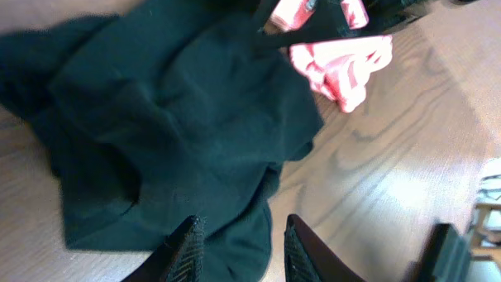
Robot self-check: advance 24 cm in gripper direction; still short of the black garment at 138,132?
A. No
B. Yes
A
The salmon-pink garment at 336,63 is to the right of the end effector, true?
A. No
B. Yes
B
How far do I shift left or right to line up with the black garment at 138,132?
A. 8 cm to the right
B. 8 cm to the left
B
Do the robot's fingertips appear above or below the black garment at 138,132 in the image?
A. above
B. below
B
